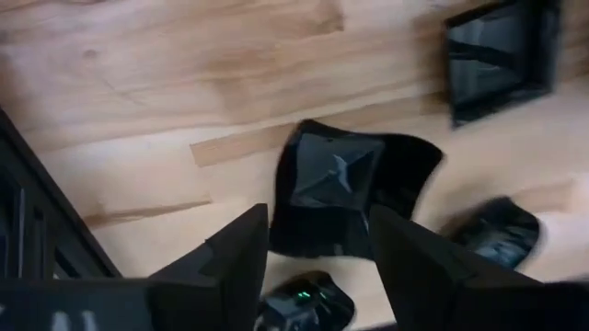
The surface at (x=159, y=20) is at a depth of 143 mm.
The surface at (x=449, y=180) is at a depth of 218 mm.
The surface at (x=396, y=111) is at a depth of 185 mm.
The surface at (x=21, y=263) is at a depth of 149 mm.
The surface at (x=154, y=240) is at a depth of 213 mm.
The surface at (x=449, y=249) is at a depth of 72 mm.
